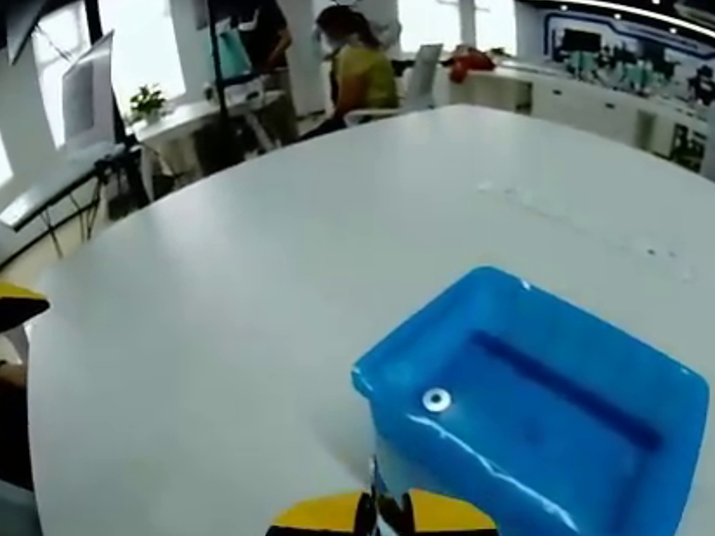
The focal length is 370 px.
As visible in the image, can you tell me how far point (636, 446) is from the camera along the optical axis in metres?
0.151

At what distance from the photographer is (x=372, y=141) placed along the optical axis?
0.704 metres

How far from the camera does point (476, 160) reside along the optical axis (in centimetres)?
56.3

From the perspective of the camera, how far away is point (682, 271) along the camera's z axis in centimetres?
28.5

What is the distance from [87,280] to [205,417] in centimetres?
33.1

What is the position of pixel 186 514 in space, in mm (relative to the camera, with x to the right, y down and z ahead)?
(-100, 134, 157)

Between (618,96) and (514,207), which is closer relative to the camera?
(514,207)

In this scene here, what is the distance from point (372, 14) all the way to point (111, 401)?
4549 millimetres

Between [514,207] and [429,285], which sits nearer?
[429,285]

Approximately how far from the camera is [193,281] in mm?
351

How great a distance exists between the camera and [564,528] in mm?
101

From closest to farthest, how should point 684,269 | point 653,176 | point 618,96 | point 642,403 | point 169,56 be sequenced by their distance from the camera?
1. point 642,403
2. point 684,269
3. point 653,176
4. point 618,96
5. point 169,56

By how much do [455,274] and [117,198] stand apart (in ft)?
7.147

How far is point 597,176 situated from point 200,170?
2.744 m

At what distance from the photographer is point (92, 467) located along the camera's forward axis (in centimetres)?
17.9

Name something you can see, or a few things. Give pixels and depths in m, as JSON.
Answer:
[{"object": "blue container", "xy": [393, 365], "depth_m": 0.189}]

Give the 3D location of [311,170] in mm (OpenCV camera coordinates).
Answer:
(-75, -159, 583)

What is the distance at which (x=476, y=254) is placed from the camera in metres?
0.337
